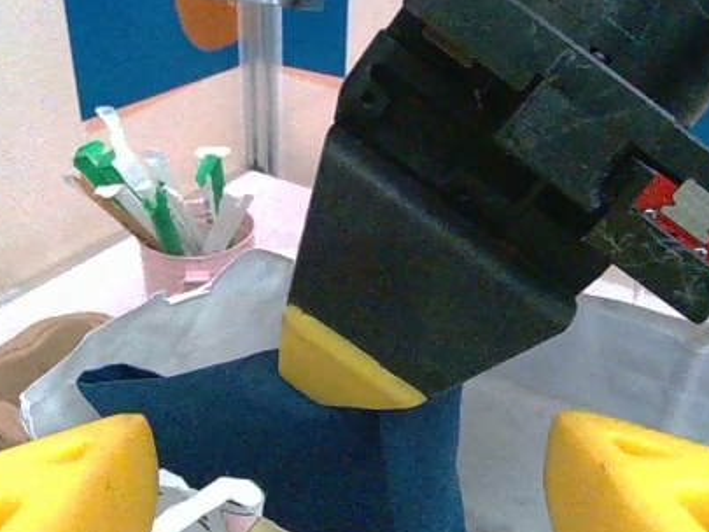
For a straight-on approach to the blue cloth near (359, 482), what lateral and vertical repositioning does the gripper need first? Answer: Jog 3 mm to the right and 65 mm down.
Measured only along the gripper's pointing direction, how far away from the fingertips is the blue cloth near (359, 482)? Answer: The blue cloth near (359, 482) is 52 mm ahead.
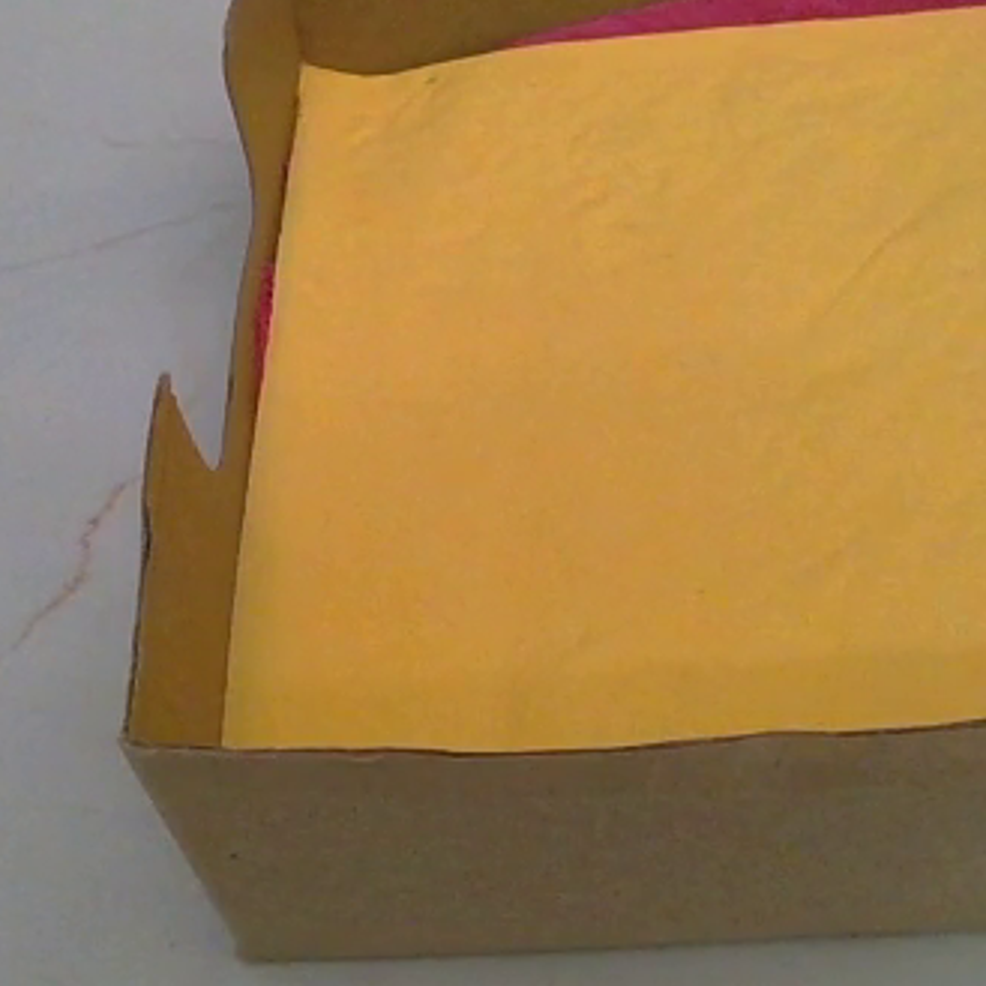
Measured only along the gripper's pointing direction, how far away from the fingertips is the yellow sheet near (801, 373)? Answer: The yellow sheet near (801, 373) is 119 mm ahead.
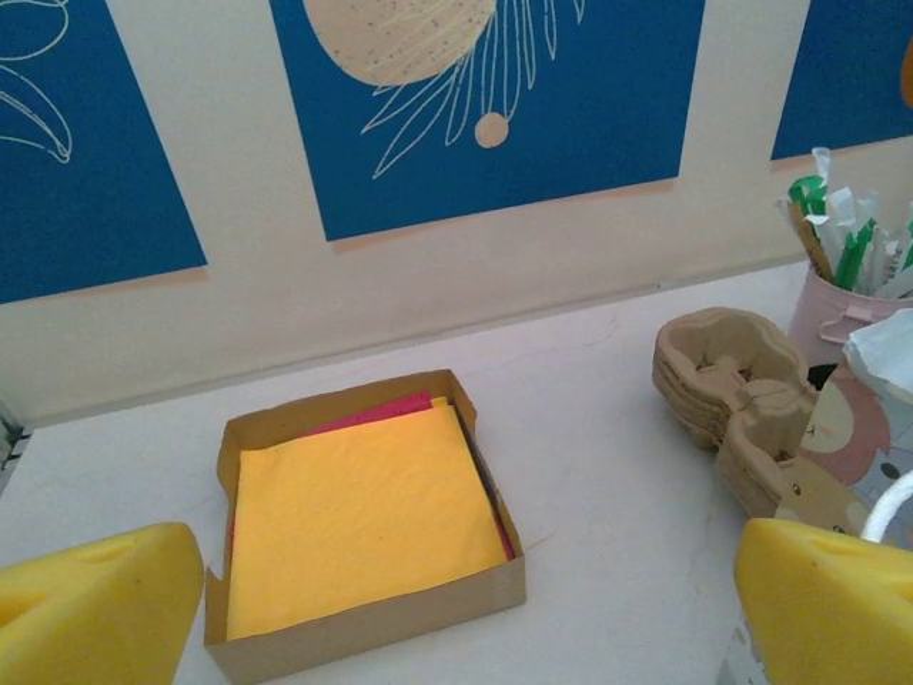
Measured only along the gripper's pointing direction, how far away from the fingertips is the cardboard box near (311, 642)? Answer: The cardboard box near (311, 642) is 165 mm ahead.
